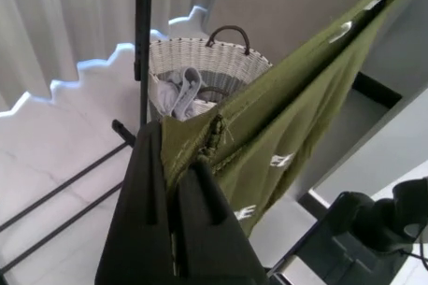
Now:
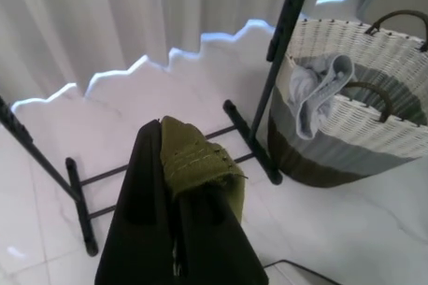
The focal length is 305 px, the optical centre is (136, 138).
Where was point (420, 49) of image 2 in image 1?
[244, 54]
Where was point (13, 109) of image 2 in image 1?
out of view
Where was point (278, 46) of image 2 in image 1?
[140, 66]
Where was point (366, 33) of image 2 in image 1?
[207, 45]
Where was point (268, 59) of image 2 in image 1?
[136, 79]
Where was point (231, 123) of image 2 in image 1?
[122, 140]
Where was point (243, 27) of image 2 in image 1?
[114, 51]
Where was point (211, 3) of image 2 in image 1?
[79, 34]
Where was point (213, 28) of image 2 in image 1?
[87, 56]
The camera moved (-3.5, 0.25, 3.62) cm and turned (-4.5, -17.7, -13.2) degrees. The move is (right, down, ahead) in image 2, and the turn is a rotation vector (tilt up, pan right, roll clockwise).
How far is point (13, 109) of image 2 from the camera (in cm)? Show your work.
Same point in image 1: out of view, so can't triangulate
Depth by eye ≈ 145.3 cm
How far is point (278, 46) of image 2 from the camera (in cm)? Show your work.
Same point in image 1: (140, 66)
Lens distortion: small
Corrected for the turn = (140, 66) rotated by (4.5, 17.7, 13.2) degrees = (259, 49)
Shift in x = 259 − 278 = -19 px
Pixels from centre = 259 − 136 = 123 px
Depth = (focal length × move right − pixels from centre × move ahead) / shift = (305 × (-3.5) − 123 × 3.62) / (-19) = (-1067.5 − 445.26) / (-19) = -1512.76 / (-19) = 79.6 cm
